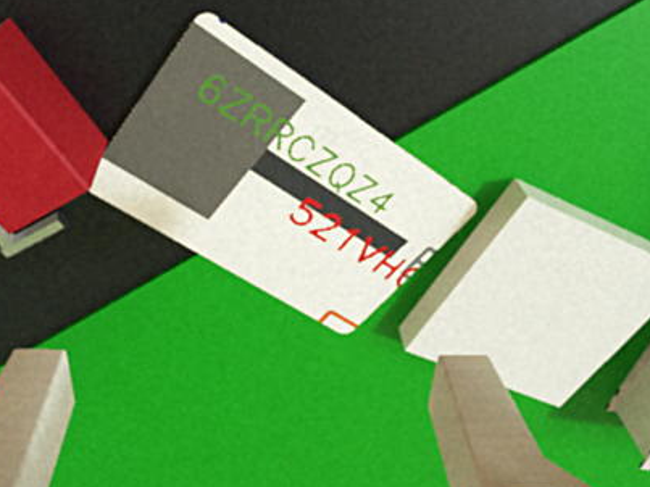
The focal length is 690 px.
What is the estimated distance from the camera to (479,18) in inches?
6.11

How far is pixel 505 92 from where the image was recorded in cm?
16.4

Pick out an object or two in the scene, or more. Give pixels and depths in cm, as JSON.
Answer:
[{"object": "hex key", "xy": [5, 241], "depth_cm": 16.9}, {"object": "tile", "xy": [542, 294], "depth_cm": 18.8}, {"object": "block", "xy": [5, 128], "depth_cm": 13.2}, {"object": "card", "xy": [276, 179], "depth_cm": 17.0}]

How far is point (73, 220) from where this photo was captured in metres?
0.17

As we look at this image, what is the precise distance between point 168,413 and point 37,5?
127mm

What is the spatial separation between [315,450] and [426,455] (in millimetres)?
38

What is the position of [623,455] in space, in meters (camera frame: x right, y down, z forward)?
(0.101, 0.072, 0.246)

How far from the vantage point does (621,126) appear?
0.17 metres

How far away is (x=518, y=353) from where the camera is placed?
0.20 m

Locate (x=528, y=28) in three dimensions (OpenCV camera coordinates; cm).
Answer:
(4.5, -4.8, 15.8)

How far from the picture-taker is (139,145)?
0.16 meters

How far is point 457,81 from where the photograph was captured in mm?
163

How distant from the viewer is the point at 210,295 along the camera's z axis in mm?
189
